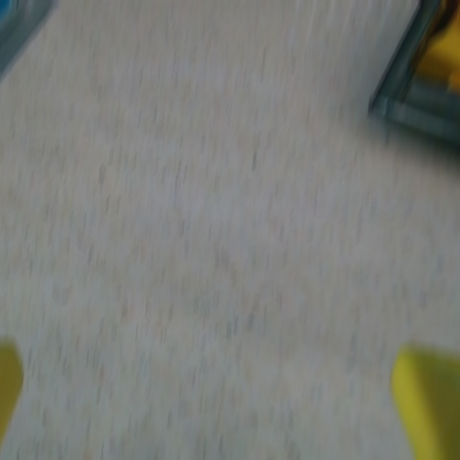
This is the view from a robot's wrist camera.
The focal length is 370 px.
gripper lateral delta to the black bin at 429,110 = Right 0.133 m
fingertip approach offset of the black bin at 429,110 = 0.163 m
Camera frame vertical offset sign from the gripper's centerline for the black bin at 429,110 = Up
